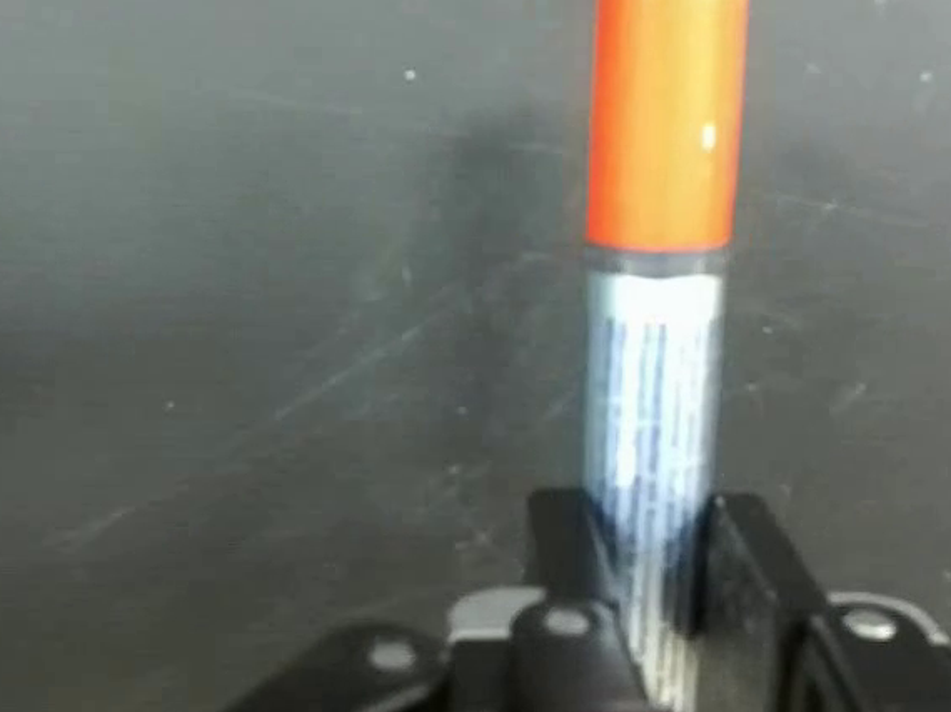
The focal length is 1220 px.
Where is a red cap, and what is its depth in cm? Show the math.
Location: (669, 39)
Edges: (594, 88), (741, 95)
Size in the image = √((741 − 594)² + (95 − 88)²) = 147 px
Actual size ≈ 1.8 cm
Distance = focal length × actual size ÷ size in the image = 1220 × 1.8 ÷ 147 = 14.9 cm
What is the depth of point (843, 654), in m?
0.12
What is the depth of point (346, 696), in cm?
11.3
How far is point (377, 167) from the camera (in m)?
0.21
